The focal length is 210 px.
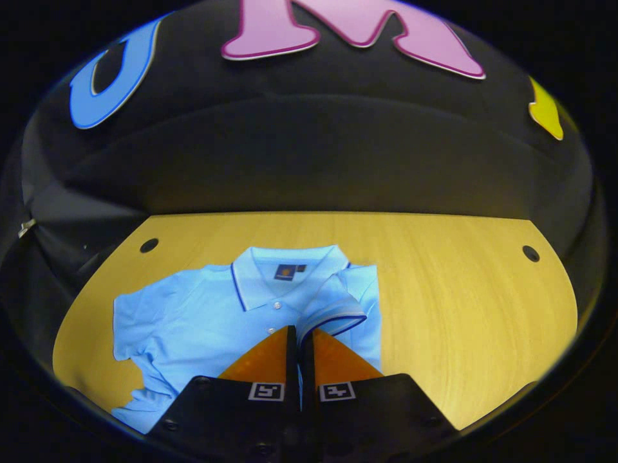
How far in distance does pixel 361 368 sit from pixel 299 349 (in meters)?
0.043

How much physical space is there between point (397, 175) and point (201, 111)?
342mm

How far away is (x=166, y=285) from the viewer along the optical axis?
268mm

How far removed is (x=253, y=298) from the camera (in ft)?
0.785

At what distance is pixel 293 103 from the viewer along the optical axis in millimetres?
232

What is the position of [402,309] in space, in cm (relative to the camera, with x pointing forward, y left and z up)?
(21.5, -11.5, -10.6)

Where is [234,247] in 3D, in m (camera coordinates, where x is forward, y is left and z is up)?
(0.343, 0.130, -0.032)

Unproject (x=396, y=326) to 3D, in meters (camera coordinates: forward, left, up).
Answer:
(0.197, -0.101, -0.121)

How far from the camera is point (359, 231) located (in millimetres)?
351

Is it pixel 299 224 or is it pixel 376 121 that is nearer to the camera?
pixel 376 121

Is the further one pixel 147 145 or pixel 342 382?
pixel 147 145

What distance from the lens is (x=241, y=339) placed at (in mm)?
191

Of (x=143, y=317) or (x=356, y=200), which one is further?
(x=356, y=200)

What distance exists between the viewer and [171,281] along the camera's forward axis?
0.275 metres

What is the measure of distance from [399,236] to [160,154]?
1.551 feet

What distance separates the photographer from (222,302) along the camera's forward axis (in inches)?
9.42

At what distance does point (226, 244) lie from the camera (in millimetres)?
353

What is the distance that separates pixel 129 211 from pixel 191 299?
422 mm

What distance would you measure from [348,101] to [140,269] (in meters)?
0.493

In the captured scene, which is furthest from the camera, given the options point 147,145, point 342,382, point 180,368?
point 147,145

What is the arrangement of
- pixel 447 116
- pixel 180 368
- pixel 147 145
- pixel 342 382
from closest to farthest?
pixel 342 382, pixel 180 368, pixel 447 116, pixel 147 145

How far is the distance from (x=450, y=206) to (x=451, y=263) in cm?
17.6

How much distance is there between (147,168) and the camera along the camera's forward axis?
31.9 cm
